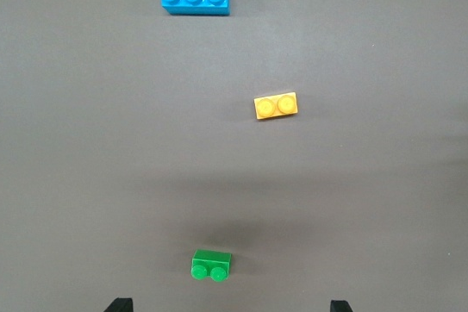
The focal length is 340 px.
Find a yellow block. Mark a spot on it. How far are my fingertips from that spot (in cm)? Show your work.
Where the fingertips would meet: at (233, 307), depth ~ 16.4 cm
Yellow block: at (281, 104), depth ~ 50.6 cm
Forward = object depth - fingertip depth = 50.6 - 16.4 = 34.2 cm
Right of the fingertips ~ 5.1 cm
Down from the fingertips ~ -17.8 cm
Distance = sqrt(forward**2 + right**2 + down**2) = sqrt(34.2**2 + 5.1**2 + (-17.8)**2) = 38.9 cm
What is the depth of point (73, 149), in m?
0.536
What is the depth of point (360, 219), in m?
0.562
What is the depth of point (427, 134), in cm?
53.1
